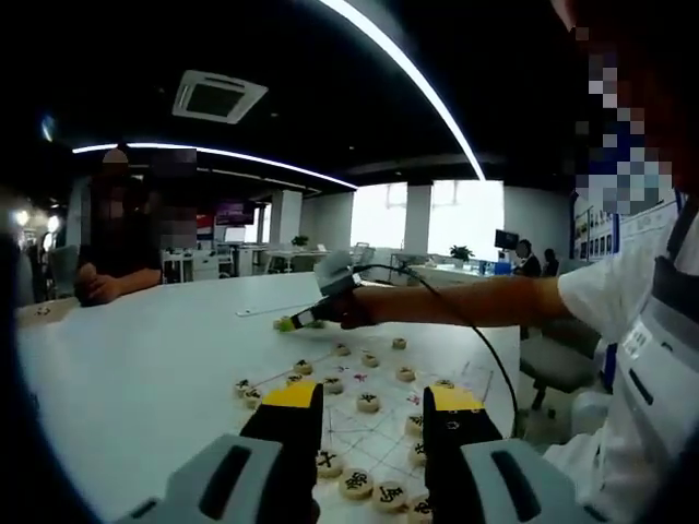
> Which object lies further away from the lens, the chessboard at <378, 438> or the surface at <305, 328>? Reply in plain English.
That would be the surface at <305, 328>.
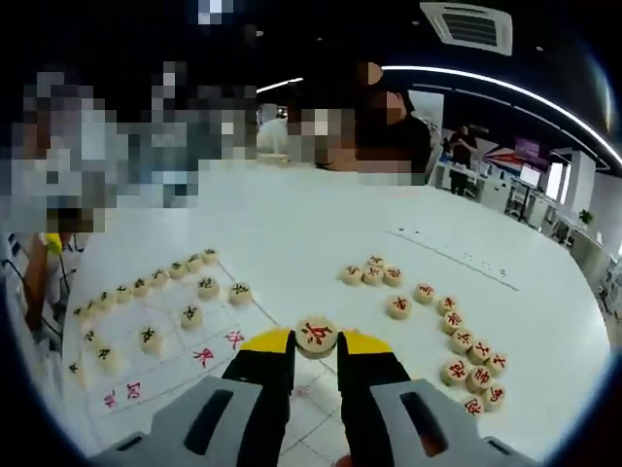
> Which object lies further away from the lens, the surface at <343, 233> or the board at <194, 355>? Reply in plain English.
That would be the surface at <343, 233>.
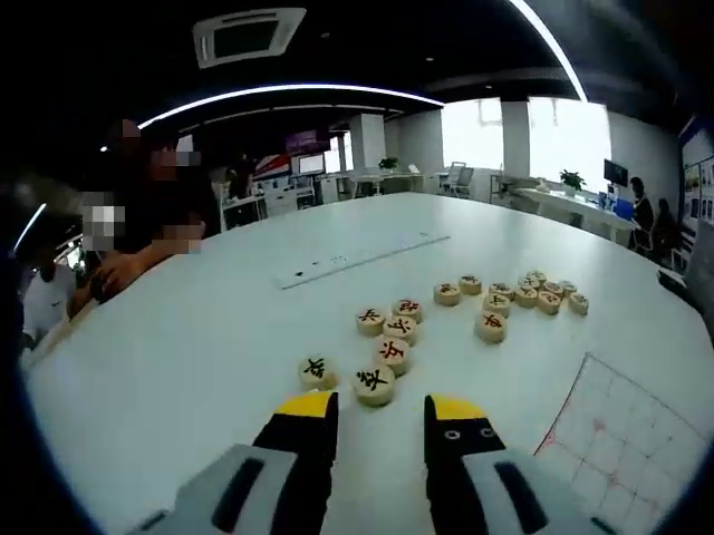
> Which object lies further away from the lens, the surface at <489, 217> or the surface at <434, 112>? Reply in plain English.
That would be the surface at <434, 112>.
